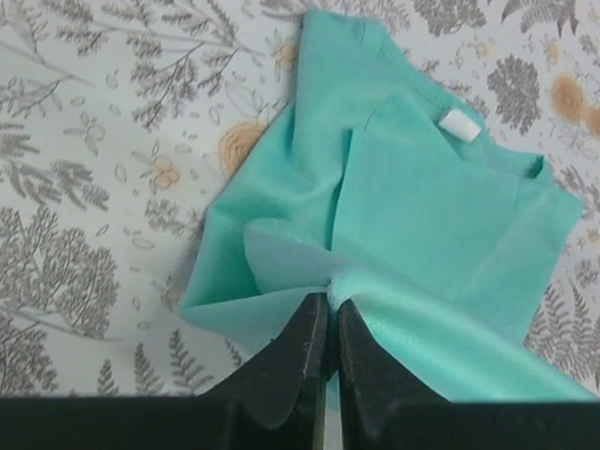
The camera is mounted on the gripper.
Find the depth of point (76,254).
It's roughly 0.271 meters from the lens.

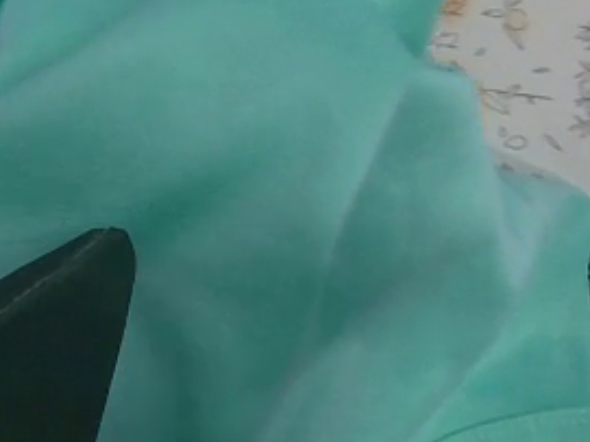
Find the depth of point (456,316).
It's roughly 0.214 meters from the lens.

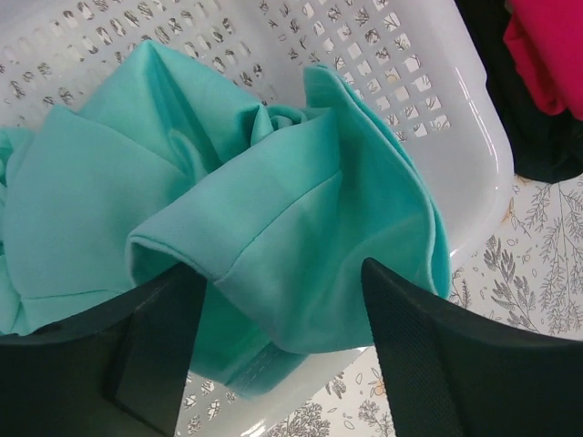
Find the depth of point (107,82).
It's roughly 0.159 meters from the lens.

